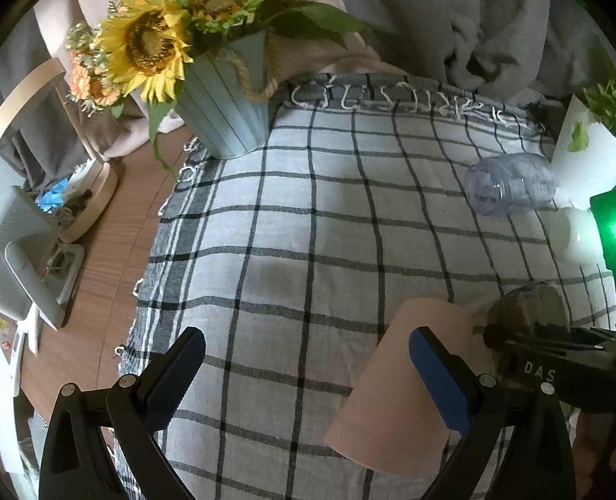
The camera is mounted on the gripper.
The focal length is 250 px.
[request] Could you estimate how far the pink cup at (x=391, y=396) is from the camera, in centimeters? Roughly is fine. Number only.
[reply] 11
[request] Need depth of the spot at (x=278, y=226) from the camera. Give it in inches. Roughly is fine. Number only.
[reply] 10
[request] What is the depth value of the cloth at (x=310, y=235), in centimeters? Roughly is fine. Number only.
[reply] 23
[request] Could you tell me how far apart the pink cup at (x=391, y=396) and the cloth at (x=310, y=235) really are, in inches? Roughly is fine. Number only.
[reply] 6
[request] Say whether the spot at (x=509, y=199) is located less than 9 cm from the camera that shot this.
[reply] no
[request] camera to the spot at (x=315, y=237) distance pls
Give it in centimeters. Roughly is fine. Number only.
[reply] 23
